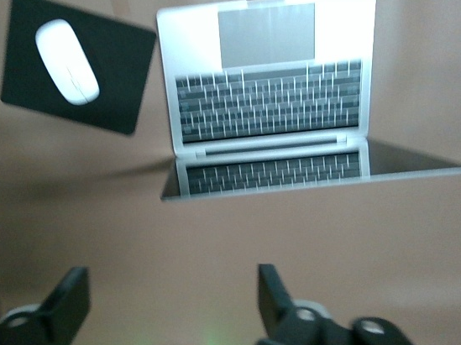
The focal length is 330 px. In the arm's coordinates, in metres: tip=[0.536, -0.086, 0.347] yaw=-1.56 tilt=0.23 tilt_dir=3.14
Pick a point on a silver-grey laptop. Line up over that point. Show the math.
Silver-grey laptop: pixel (268, 77)
Spot straight below the gripper: (188, 123)
Gap right in the picture: about 0.118 m
Gap up in the picture: about 0.066 m
Picture right, in the arm's axes = (cos(yaw), sin(yaw)) = (cos(-1.56), sin(-1.56)) = (0.011, -1.000)
Picture up, in the arm's axes = (-sin(yaw), cos(yaw)) = (1.000, 0.011)
Move = gap right * picture right + gap up * picture up = 0.118 * (0.011, -1.000) + 0.066 * (1.000, 0.011) = (0.067, -0.117) m
New position = tip + move = (0.536, -0.086) + (0.067, -0.117) = (0.603, -0.203) m
Distance to move = sqrt(0.067^2 + (-0.117)^2) = 0.135 m
Already lined up (within 0.02 m)? 0.135 >= 0.02, so no
